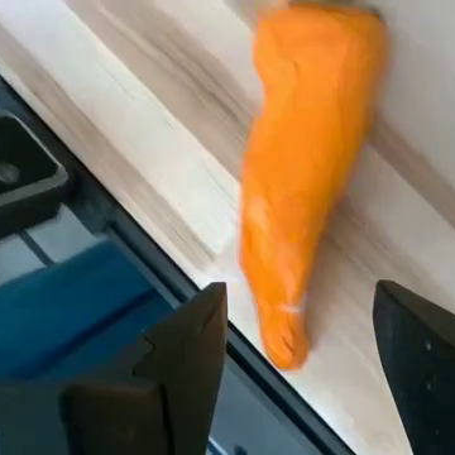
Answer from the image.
wrist-cam fingertip alignment to the carrot (mm) = right: 3 and up: 62
